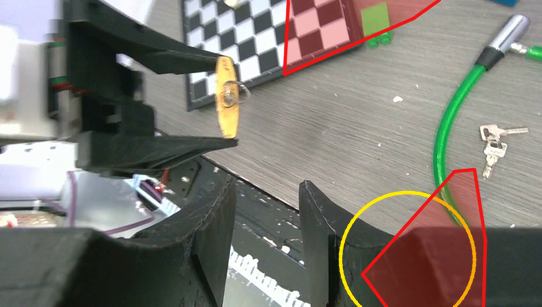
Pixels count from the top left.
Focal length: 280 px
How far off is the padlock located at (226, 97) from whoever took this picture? about 0.221 metres
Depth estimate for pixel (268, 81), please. about 0.448 metres
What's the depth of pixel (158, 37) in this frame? about 0.210 metres
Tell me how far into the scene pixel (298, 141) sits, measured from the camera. about 0.411 metres
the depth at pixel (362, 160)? about 0.364 metres
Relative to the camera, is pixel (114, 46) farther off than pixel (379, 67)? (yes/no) no
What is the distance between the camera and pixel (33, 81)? about 0.161 metres
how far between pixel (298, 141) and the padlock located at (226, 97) about 0.206 metres
